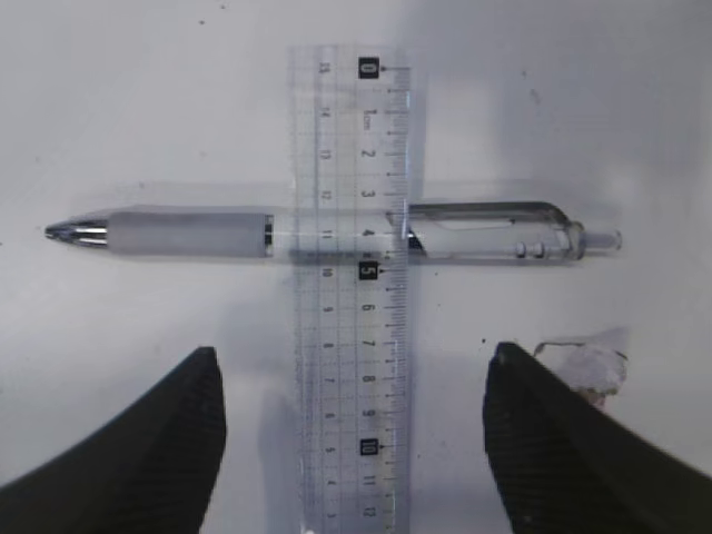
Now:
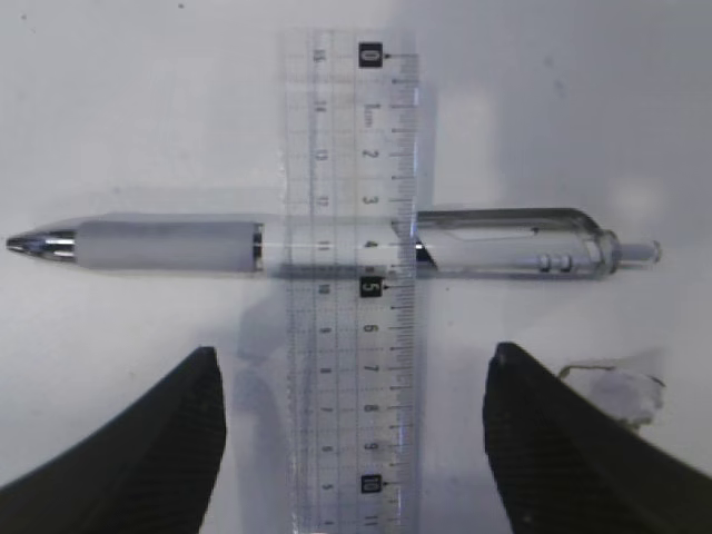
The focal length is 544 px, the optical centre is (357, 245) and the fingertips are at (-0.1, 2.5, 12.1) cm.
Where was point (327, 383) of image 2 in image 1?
[330, 356]
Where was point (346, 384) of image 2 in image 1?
[346, 357]
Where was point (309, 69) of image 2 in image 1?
[316, 80]
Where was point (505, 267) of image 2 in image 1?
[486, 254]
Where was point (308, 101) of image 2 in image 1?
[314, 107]
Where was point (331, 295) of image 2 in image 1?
[333, 277]
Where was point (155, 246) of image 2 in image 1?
[178, 234]
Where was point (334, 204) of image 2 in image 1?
[336, 197]
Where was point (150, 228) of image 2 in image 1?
[174, 218]
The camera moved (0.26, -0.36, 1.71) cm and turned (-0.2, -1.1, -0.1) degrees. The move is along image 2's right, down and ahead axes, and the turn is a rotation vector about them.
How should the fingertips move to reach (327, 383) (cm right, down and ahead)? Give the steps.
Same point in image 1: (330, 356)
Lens distortion: small
With the camera's turn undone = (330, 356) rotated by (0.2, 1.1, 0.1) degrees = (340, 354)
Parallax in y = 354 − 383 = -29 px
Pixels from centre = 354 − 245 = 109 px
Depth = (focal length × move down − pixels from centre × move ahead) ÷ parallax = (544 × (-0.36) − 109 × 1.71) ÷ (-29) = (-195.84 − 186.39) ÷ (-29) = -382.23 ÷ (-29) = 13.2 cm
Right of the camera = (x − centre x) × depth ÷ focal length = (327 − 357) × 13.2 ÷ 544 = -0.7 cm
Down from the camera = (y − centre y) × depth ÷ focal length = (383 − 245) × 13.2 ÷ 544 = 3.3 cm
Offset = (right, down, depth) − fingertips = (-0.7, 3.3, 13.2) − (-0.1, 2.5, 12.1) = (-0.6, 0.8, 1.1) cm
Between the fingers? maybe
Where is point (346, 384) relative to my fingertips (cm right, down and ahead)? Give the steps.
Same point in image 1: (346, 357)
Lens distortion: small
With the camera's turn undone = (346, 357) rotated by (0.2, 1.1, 0.1) degrees = (356, 355)
Parallax in y = 355 − 384 = -29 px
Pixels from centre = 355 − 245 = 110 px
Depth = (focal length × move down − pixels from centre × move ahead) ÷ parallax = (544 × (-0.36) − 110 × 1.71) ÷ (-29) = (-195.84 − 188.1) ÷ (-29) = -383.94 ÷ (-29) = 13.2 cm
Right of the camera = (x − centre x) × depth ÷ focal length = (346 − 357) × 13.2 ÷ 544 = -0.3 cm
Down from the camera = (y − centre y) × depth ÷ focal length = (384 − 245) × 13.2 ÷ 544 = 3.4 cm
Offset = (right, down, depth) − fingertips = (-0.3, 3.4, 13.2) − (-0.1, 2.5, 12.1) = (-0.2, 0.9, 1.1) cm
Between the fingers? maybe
